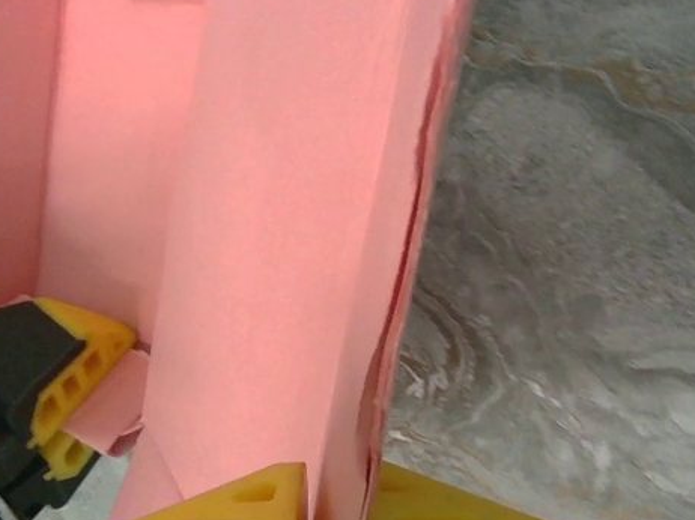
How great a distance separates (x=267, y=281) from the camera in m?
0.133

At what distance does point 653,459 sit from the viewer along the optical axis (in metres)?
0.195

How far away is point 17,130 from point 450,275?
191mm

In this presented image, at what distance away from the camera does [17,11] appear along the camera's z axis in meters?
0.217

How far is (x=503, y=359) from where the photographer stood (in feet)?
0.767

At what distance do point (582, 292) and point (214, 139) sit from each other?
144 mm

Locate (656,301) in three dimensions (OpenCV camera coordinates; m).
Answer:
(0.105, 0.014, 0.204)

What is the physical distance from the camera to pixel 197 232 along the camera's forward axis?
0.538ft

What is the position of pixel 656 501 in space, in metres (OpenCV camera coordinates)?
(0.099, 0.078, 0.192)

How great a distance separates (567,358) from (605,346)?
1.4 cm

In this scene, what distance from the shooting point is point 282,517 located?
71 mm

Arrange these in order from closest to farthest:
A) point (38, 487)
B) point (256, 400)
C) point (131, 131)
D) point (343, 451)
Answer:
point (343, 451) < point (256, 400) < point (38, 487) < point (131, 131)

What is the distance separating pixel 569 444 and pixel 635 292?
0.192 ft

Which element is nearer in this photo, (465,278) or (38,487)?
(38,487)

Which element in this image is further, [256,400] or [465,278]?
[465,278]

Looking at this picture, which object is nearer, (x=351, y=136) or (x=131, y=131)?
(x=351, y=136)

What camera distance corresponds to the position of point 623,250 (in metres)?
0.213

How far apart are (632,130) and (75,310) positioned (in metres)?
0.224

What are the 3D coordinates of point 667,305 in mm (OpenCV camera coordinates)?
(107, 15, 201)

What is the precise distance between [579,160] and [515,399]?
9.5cm

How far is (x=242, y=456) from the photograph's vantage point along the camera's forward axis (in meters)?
0.141

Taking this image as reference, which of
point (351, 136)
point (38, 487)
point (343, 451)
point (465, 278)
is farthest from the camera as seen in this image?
point (465, 278)

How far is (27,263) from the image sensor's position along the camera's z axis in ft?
0.839
